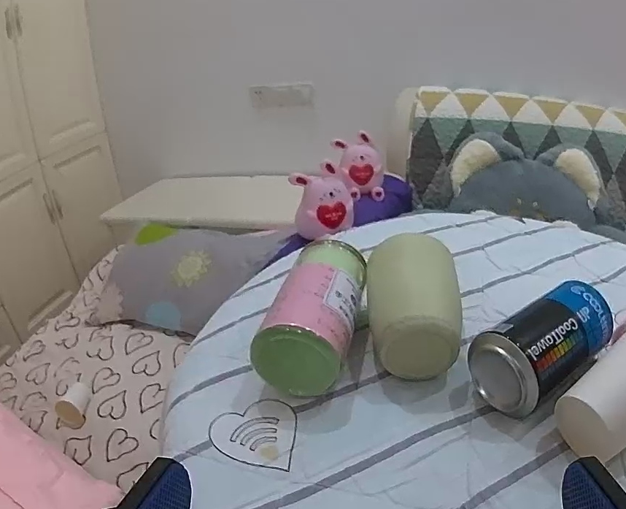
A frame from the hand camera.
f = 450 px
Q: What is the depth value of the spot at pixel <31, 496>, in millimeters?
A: 484 millimeters.
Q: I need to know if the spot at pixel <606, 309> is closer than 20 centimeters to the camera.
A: No.
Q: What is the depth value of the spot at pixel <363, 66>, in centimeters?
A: 132.5 centimeters.
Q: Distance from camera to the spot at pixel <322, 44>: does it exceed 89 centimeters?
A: Yes.
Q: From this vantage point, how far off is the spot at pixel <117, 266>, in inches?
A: 50.8 inches.
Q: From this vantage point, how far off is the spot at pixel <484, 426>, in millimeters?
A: 271 millimeters.
